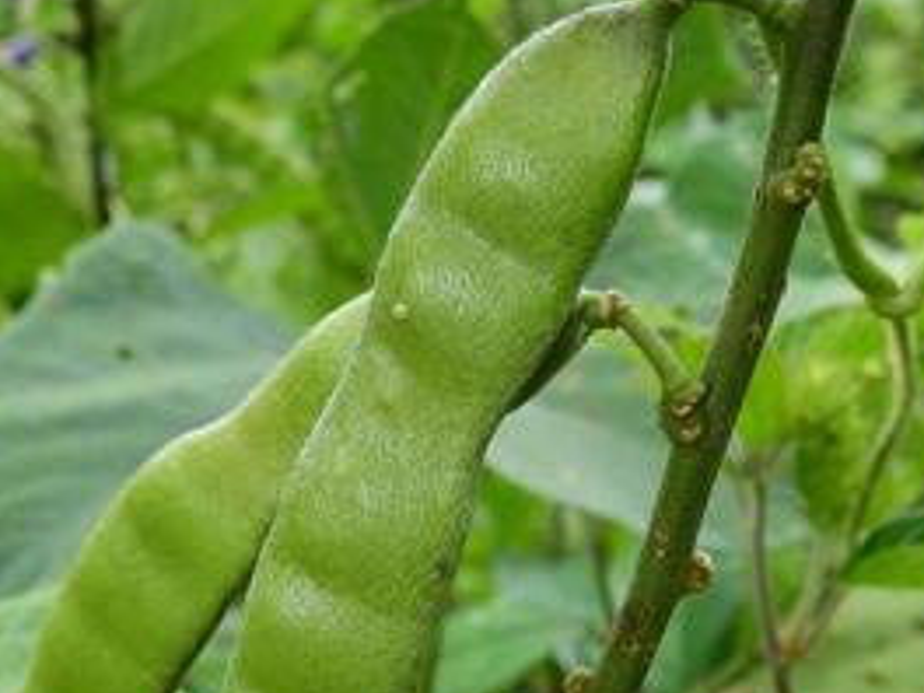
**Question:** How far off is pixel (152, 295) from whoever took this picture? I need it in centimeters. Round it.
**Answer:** I'd say 46 centimeters.

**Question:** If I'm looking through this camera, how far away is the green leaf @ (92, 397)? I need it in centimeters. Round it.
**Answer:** The camera is 43 centimeters from the green leaf @ (92, 397).

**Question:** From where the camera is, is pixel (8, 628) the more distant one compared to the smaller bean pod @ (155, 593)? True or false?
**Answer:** True.

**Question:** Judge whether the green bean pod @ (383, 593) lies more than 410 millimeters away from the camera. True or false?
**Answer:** False.

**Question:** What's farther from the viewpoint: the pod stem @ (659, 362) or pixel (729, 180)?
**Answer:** Pixel (729, 180).

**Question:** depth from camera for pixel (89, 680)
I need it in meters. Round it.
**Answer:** Somewhere near 0.30 meters.

